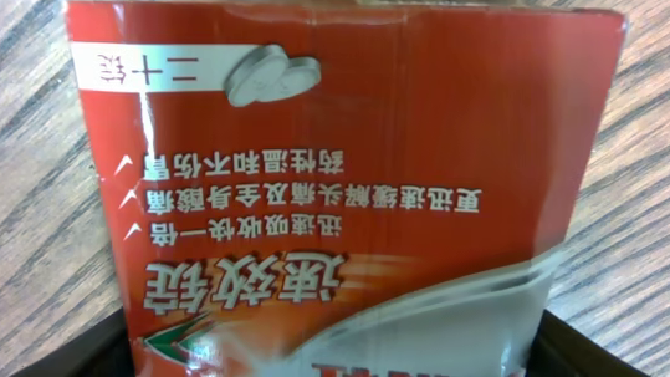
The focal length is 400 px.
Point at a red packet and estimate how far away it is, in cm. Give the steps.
Pixel: (341, 144)
Edges: (101, 188), (577, 190)
Size in pixels = √((577 - 101)² + (190 - 188)²) = 476 px
True size ≈ 6.7 cm
Distance = focal length × true size / size in pixels = 400 × 6.7 / 476 = 5.6 cm
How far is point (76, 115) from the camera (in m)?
0.081
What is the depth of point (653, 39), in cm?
8.2
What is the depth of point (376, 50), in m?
0.050
